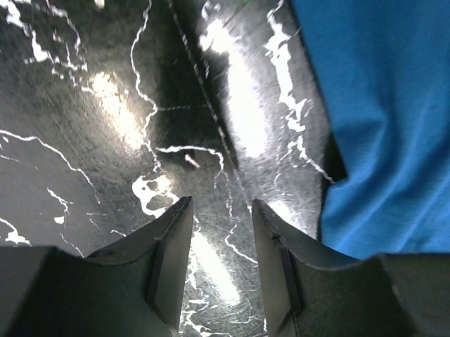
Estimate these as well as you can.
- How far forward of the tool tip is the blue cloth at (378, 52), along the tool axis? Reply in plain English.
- Counting only the direction the gripper points, the blue cloth at (378, 52) is ahead of the jaw tips by 4.5 centimeters.
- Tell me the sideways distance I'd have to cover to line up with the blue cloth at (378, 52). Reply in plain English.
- Measured sideways from the fingers, the position of the blue cloth at (378, 52) is 7.4 centimeters right.
